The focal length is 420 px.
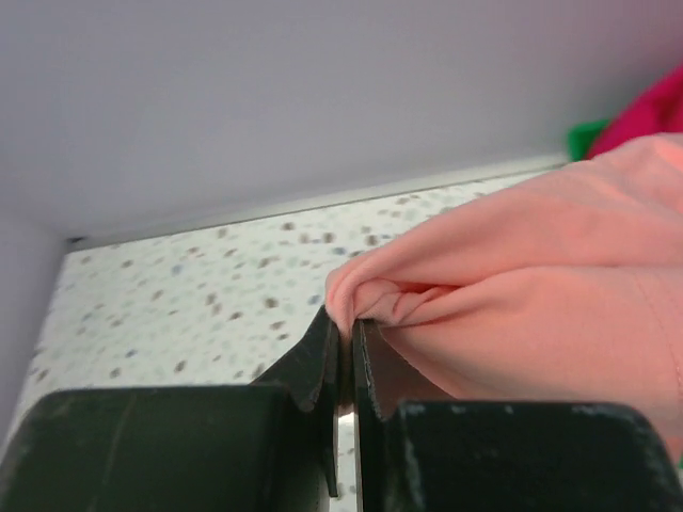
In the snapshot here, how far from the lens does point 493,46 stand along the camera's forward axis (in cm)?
42.4

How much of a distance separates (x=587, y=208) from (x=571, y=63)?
36.7 cm

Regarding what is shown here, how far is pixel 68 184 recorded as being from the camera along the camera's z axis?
0.679 metres

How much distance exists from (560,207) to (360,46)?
344mm

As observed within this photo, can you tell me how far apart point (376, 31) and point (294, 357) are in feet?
1.336

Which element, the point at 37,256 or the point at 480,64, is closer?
the point at 480,64

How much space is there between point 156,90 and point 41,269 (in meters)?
0.550

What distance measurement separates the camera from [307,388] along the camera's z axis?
2.96 inches

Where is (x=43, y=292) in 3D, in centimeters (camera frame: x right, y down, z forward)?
(-60.0, 5.9, 81.2)

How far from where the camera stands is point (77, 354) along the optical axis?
2.373 ft

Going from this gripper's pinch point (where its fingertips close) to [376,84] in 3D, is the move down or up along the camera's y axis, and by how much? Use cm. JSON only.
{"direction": "up", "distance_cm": 21.9}

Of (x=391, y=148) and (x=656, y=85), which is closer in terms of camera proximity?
(x=656, y=85)

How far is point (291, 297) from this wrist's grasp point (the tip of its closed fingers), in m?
0.478

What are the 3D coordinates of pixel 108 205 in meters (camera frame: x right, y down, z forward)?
(-0.427, -0.101, 0.735)

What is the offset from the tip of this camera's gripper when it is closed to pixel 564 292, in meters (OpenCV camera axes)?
(0.079, -0.007, 0.002)

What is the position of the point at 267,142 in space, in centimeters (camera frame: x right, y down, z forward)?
(-11.2, -16.3, 56.9)

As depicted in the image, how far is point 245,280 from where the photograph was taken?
0.661 metres

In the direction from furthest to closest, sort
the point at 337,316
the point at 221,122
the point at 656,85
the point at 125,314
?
the point at 125,314 → the point at 221,122 → the point at 656,85 → the point at 337,316

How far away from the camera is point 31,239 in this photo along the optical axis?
2.677ft

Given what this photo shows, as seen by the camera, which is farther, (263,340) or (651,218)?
(263,340)

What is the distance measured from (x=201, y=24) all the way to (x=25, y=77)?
238mm

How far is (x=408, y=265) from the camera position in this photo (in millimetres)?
139

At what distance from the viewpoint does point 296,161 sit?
1.992 ft

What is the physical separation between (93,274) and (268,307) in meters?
0.404

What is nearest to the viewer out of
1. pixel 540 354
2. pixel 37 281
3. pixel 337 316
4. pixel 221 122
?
pixel 337 316

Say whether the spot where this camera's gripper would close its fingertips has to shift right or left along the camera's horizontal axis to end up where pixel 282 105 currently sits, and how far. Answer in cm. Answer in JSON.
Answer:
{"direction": "left", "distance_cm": 8.1}

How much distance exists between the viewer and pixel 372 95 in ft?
1.603
